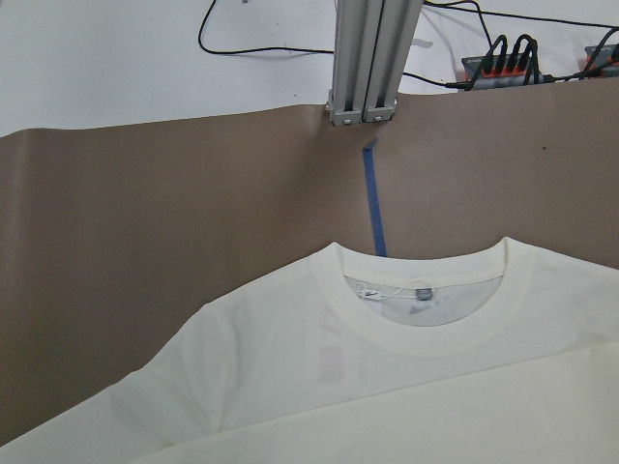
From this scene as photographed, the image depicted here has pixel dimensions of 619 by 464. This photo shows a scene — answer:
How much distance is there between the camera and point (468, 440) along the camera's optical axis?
0.375 m

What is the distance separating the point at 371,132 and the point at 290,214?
125 millimetres

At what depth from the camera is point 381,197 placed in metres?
0.453

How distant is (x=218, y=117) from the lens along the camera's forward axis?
485mm

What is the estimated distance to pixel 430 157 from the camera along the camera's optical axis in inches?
18.40

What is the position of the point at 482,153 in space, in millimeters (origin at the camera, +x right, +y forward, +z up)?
(179, 468, 81)

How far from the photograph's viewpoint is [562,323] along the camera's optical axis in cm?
40.8

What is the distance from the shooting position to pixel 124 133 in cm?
48.0

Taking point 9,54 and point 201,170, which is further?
point 9,54

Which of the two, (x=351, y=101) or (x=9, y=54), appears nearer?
(x=351, y=101)

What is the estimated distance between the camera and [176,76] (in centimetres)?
63.2

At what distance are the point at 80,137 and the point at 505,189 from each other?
449 millimetres

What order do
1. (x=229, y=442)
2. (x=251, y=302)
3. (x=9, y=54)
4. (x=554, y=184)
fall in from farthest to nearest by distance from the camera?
1. (x=9, y=54)
2. (x=554, y=184)
3. (x=251, y=302)
4. (x=229, y=442)

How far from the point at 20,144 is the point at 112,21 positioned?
291 millimetres

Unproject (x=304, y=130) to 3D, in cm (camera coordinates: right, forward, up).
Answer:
(-0.7, 47.9, 10.8)

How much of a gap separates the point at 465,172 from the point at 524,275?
117 mm

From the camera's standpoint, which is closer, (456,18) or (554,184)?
(554,184)

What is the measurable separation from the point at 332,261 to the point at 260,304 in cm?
7.9

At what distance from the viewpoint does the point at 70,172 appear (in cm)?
46.6

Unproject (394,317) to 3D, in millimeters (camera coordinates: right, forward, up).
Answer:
(77, 412, -80)

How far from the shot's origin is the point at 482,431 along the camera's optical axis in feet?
1.237

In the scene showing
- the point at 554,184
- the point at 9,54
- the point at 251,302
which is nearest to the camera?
the point at 251,302

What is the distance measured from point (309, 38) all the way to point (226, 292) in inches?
16.40
